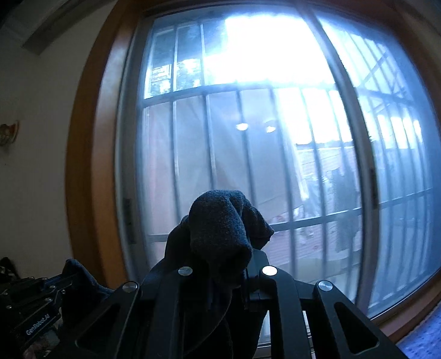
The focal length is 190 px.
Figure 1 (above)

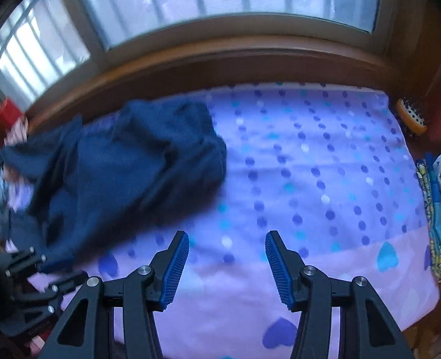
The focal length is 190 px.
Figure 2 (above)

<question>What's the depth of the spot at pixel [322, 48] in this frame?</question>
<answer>about 0.243 m</answer>
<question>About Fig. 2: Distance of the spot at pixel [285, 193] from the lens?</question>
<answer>about 0.220 m</answer>
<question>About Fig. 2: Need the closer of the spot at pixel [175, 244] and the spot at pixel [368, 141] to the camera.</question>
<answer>the spot at pixel [175, 244]</answer>
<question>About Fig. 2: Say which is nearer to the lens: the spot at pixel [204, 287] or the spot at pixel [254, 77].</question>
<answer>the spot at pixel [204, 287]</answer>
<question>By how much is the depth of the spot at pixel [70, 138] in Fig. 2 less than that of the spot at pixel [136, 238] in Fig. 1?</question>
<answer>0.172 m</answer>
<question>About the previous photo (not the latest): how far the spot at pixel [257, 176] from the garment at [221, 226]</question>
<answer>about 0.460 m</answer>
